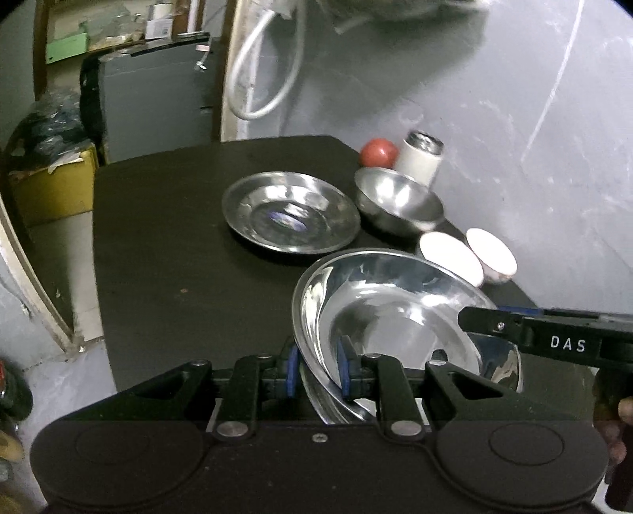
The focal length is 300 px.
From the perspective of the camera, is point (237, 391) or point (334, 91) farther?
point (334, 91)

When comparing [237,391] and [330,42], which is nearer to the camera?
[237,391]

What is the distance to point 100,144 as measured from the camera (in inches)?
43.45

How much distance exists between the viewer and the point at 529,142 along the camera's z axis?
0.305 meters

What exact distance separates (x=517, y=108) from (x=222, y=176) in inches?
17.11

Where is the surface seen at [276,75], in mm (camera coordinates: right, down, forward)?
(-115, -508, 642)

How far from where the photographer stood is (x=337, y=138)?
59.5 cm

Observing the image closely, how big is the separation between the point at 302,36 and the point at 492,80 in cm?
41.8

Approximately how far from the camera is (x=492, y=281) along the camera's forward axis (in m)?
0.341

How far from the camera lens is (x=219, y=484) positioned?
41mm

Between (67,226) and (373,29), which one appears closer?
(373,29)

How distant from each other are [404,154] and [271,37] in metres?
0.487

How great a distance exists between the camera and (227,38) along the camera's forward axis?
0.572 metres

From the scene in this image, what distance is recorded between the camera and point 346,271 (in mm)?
219

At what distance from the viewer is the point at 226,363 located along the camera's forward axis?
0.714 feet

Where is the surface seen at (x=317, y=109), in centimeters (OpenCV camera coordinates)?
(-0.9, -38.4, 62.7)

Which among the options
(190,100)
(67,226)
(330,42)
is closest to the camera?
(330,42)

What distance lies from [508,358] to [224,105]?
0.838m

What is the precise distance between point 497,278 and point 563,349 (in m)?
0.250

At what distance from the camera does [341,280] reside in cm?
21.6

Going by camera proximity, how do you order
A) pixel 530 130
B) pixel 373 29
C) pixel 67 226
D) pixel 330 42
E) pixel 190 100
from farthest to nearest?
pixel 67 226, pixel 190 100, pixel 330 42, pixel 373 29, pixel 530 130

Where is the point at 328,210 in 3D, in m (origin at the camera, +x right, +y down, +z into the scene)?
(0.009, -0.079, 0.374)

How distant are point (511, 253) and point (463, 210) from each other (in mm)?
109
